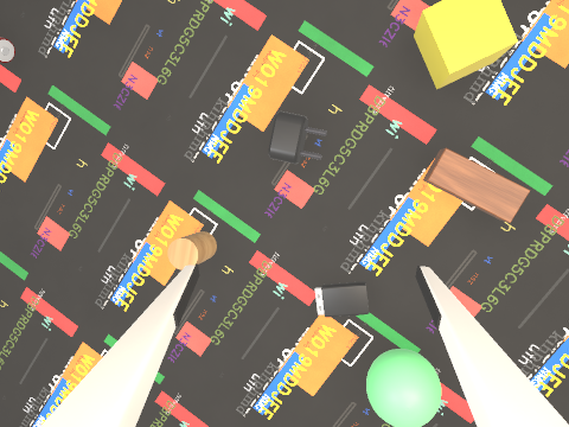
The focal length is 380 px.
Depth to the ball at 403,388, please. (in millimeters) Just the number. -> 265
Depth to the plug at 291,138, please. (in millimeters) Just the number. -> 293
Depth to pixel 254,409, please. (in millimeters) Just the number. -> 349
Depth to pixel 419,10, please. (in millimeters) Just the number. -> 288
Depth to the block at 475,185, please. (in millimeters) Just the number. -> 270
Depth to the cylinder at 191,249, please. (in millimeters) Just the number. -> 304
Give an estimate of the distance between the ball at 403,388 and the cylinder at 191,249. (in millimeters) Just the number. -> 189
